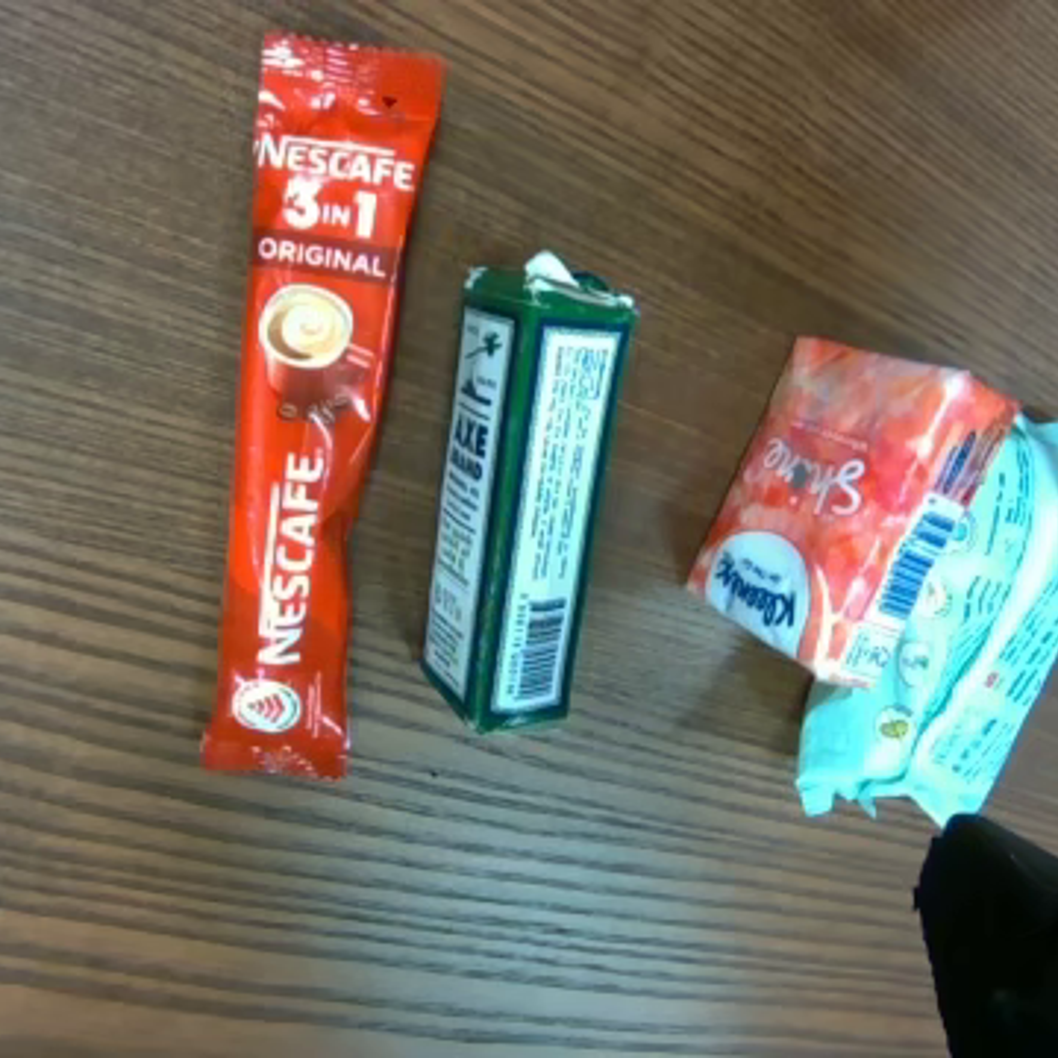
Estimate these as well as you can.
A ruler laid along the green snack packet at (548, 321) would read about 9.9 cm.
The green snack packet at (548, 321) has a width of 3.3 cm.
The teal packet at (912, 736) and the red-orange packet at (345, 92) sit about 21.9 cm from each other.
